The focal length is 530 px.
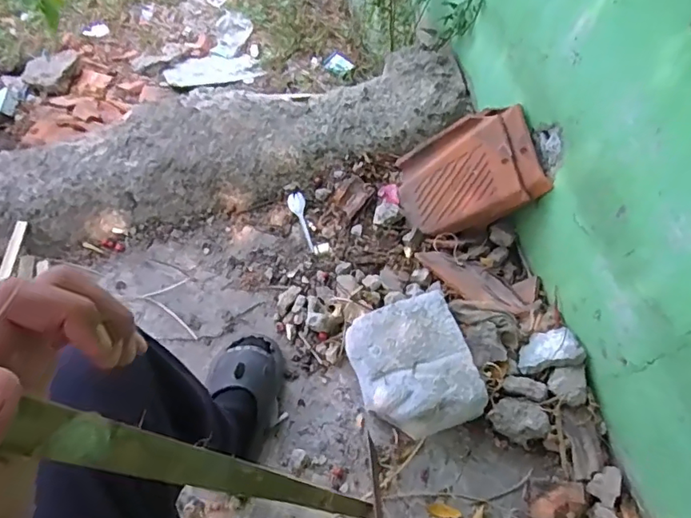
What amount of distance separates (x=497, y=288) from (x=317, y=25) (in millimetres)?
1512

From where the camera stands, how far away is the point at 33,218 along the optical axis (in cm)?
112.8

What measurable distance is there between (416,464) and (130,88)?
66.26 inches

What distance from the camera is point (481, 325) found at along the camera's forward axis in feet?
3.244

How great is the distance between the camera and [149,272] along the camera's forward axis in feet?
3.742

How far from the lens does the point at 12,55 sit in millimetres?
2088

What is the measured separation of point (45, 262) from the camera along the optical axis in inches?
44.67

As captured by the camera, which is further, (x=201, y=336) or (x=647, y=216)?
(x=201, y=336)

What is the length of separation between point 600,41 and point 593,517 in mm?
764

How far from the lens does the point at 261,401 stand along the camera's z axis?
0.944m

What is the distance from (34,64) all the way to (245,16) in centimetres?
83.0

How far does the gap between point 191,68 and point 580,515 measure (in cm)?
197.7

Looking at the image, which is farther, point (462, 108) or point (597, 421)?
point (462, 108)

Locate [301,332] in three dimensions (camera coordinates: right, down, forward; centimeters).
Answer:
(-8.5, 14.5, 105.4)

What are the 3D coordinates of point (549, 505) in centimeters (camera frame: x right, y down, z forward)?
(33.3, 40.4, 85.8)

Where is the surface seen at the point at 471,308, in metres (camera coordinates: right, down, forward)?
(0.238, 0.093, 0.994)

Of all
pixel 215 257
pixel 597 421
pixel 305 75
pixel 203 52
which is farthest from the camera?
pixel 203 52

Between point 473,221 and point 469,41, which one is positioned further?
point 469,41

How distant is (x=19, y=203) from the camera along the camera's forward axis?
112.0 cm

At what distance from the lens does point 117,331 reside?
25.8 cm

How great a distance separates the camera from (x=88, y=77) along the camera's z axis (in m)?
2.042

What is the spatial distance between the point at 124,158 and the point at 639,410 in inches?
43.80

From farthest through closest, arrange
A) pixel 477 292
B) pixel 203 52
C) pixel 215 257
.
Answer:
1. pixel 203 52
2. pixel 215 257
3. pixel 477 292
